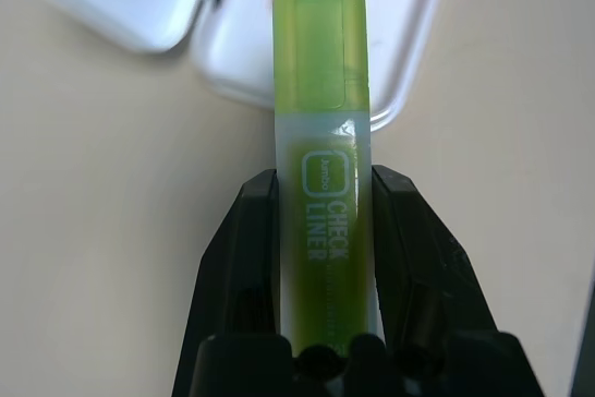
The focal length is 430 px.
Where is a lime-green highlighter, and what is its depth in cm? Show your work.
Location: (319, 24)
Opposite edges: (277, 173), (370, 170)
Size in the image = sqrt((370 - 277)**2 + (173 - 170)**2) = 93 px
Physical size ~ 2.3 cm
Distance from the camera = focal length * physical size / size in the image = 430 * 2.3 / 93 = 10.6 cm
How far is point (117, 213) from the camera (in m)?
0.18
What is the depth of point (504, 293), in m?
0.16
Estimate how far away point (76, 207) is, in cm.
17.7
